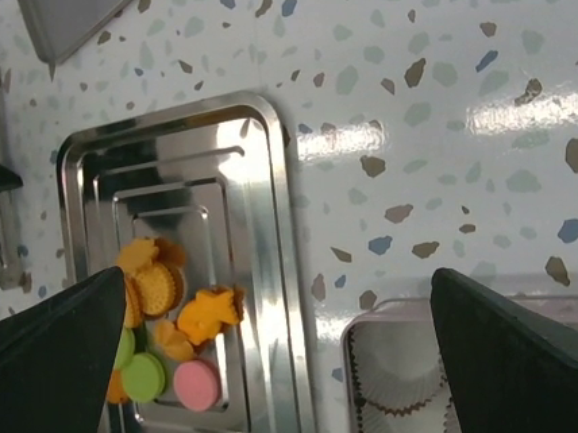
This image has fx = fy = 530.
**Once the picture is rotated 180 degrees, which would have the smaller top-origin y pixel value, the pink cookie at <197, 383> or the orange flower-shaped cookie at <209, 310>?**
the pink cookie

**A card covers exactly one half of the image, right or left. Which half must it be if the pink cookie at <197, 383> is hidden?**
left

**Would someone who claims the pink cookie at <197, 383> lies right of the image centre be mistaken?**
yes

